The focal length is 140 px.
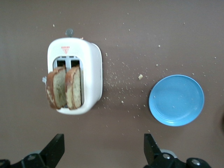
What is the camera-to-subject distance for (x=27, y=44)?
543 mm

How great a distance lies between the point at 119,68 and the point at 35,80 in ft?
1.175

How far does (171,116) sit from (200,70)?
0.200 metres

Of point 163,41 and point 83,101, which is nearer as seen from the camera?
point 83,101

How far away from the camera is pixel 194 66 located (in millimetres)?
495

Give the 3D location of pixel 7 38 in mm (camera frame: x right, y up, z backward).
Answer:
(-429, 191, -547)

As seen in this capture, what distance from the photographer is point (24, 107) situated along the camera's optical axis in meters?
0.594

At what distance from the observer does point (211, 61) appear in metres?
0.487

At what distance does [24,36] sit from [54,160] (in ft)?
1.886

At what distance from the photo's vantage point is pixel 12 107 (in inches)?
23.63

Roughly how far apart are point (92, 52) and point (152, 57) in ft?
0.768

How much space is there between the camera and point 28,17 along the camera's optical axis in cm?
52.4

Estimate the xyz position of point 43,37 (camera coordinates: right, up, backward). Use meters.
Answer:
(-0.275, 0.190, -0.532)

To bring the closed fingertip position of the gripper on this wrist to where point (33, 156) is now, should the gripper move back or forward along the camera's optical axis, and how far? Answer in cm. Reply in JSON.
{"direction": "back", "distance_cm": 6.1}

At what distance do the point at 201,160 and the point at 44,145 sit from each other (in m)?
0.681

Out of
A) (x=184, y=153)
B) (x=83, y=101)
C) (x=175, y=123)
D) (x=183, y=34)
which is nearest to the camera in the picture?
(x=83, y=101)

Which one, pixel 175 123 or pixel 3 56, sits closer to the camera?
pixel 175 123

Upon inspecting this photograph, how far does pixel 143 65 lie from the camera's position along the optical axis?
51.3 centimetres

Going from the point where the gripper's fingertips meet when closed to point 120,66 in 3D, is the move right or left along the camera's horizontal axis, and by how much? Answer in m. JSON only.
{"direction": "right", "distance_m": 0.040}

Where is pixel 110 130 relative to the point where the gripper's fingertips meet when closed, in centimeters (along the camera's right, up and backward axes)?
(-0.1, -12.7, -40.7)

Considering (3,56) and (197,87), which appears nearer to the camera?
(197,87)

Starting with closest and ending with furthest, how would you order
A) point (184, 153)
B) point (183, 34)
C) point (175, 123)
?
point (183, 34) → point (175, 123) → point (184, 153)

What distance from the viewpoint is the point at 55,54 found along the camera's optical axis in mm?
373

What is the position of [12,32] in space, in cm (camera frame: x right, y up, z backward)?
(-40.7, 21.5, -54.1)

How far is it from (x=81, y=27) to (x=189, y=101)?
0.494 metres

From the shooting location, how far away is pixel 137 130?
1.836 ft

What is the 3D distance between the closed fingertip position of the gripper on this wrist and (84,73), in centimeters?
24.2
